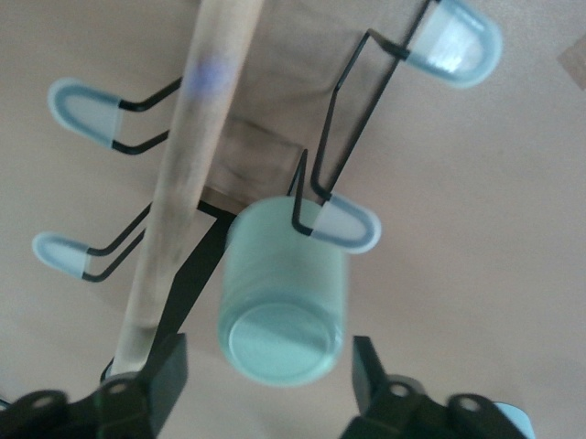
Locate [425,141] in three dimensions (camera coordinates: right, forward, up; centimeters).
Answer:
(9.5, 25.9, 5.8)

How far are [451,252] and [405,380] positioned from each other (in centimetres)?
21.2

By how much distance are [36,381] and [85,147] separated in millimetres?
392

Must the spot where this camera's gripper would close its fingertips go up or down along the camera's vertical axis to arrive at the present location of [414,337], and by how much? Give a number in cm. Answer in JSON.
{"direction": "down", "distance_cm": 5.5}

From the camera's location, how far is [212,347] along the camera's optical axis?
1.318 feet

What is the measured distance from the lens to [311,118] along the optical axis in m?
0.264

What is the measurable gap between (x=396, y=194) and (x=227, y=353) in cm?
17.9

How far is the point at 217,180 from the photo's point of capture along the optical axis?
0.991 ft

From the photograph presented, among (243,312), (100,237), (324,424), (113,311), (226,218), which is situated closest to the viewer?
(243,312)

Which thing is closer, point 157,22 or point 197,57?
point 197,57

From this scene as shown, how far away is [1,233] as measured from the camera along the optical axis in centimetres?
36.9

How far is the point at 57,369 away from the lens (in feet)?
1.552

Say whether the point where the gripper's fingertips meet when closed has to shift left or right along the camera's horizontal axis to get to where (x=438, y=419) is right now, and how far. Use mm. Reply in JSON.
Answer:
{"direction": "right", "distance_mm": 53}

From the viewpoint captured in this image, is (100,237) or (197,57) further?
(100,237)

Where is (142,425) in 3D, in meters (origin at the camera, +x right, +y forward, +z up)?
(-0.039, 0.089, -0.052)

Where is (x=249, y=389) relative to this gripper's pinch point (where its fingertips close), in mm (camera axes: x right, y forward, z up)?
(-45, 265, -145)

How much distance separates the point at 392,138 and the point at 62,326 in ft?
1.428

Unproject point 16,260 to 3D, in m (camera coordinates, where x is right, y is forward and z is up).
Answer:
(-0.306, 0.385, -0.043)

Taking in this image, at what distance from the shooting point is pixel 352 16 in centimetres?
22.9

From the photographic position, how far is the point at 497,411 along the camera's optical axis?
0.101 metres

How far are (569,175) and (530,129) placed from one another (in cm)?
4.7

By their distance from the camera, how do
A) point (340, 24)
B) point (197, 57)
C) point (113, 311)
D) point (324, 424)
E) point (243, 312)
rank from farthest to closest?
point (324, 424)
point (113, 311)
point (340, 24)
point (243, 312)
point (197, 57)

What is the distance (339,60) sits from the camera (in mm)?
243

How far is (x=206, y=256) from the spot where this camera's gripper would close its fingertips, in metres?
0.110

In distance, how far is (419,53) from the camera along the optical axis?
0.338ft

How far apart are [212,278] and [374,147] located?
0.199 metres

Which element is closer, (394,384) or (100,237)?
(394,384)
